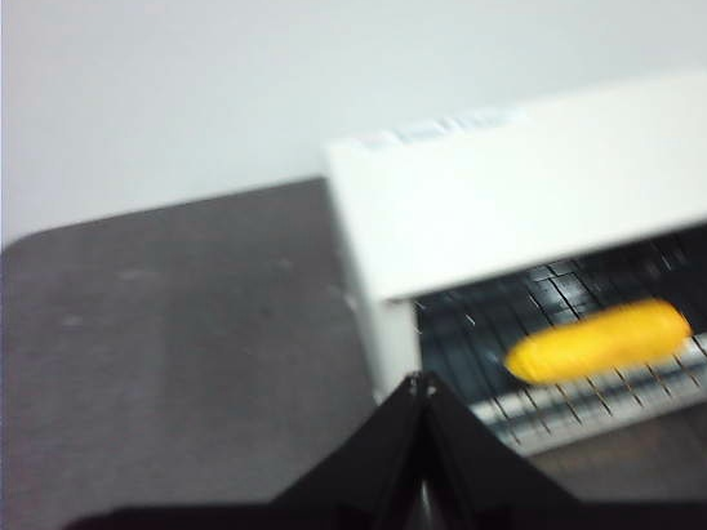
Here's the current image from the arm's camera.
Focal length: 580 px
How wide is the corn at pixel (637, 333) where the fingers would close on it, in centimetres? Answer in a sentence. To grasp the corn at pixel (637, 333), the gripper must open about 3.9 cm.
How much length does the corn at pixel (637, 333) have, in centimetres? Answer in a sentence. Along its longest axis, the corn at pixel (637, 333) measures 13.5 cm.
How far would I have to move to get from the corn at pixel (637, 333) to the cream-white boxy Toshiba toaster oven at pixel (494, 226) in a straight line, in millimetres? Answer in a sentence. distance from the corn at pixel (637, 333) to the cream-white boxy Toshiba toaster oven at pixel (494, 226) is roughly 137 mm
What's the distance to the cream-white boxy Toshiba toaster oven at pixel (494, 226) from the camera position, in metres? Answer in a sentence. The estimated depth of the cream-white boxy Toshiba toaster oven at pixel (494, 226) from the camera is 0.372 m.
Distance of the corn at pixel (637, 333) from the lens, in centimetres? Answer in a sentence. The corn at pixel (637, 333) has a depth from the camera of 41.7 cm.
